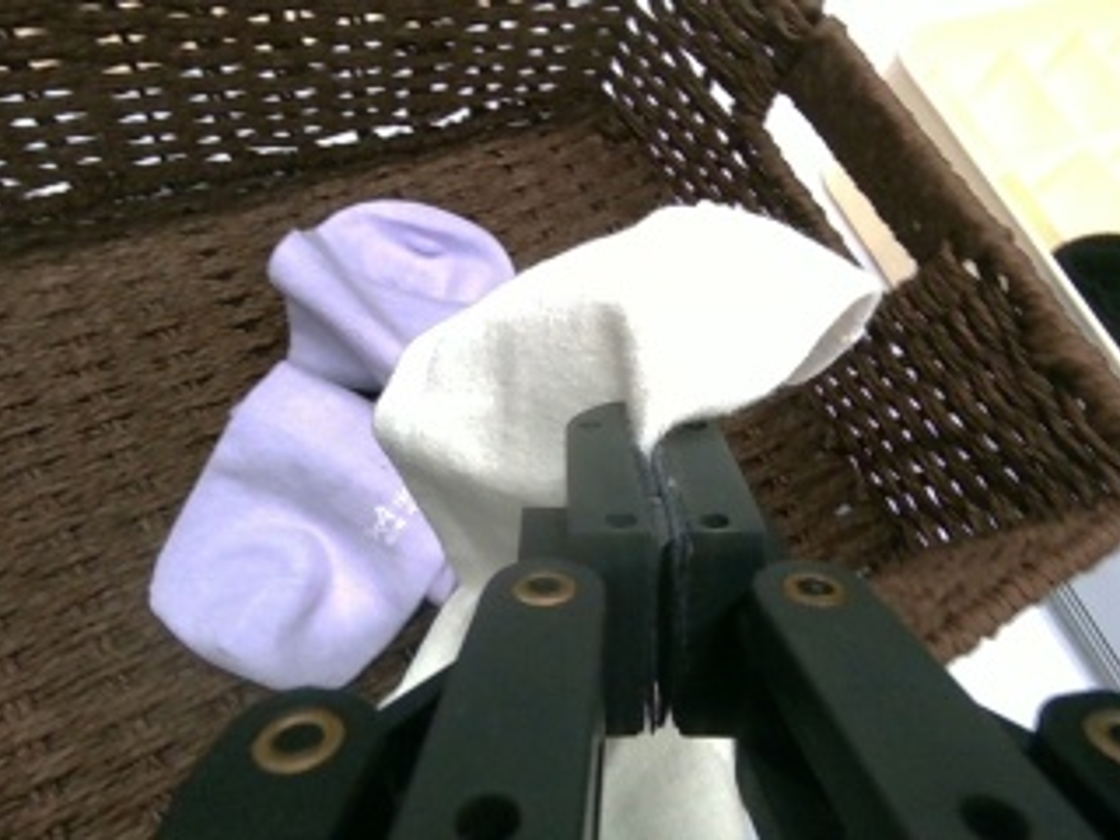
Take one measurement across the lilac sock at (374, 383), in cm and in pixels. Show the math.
Physical span ~ 17.9 cm
Opposite edges: (262, 684), (439, 213)
Span in the image = sqrt((439 - 262)**2 + (684 - 213)**2) = 503 px
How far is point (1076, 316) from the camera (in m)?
0.285
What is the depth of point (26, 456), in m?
0.241
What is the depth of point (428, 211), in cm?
29.6
